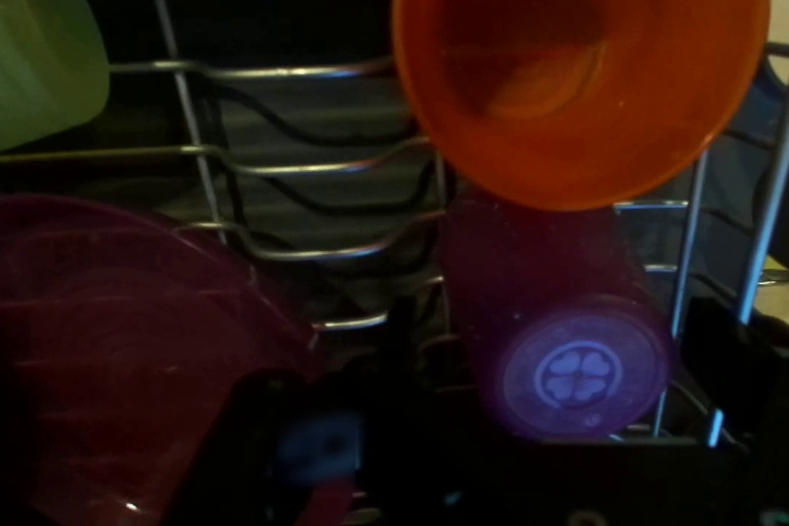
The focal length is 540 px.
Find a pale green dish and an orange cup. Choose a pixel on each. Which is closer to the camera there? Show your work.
Pale green dish: pixel (39, 52), depth ≈ 14.4 cm
Orange cup: pixel (577, 89), depth ≈ 18.4 cm
Comparison: 14.4 < 18.4
Closer to the camera: pale green dish
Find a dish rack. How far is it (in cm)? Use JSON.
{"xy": [216, 161], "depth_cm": 21.8}
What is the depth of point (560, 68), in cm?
18.3
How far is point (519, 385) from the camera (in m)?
0.15
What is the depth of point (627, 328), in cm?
14.3
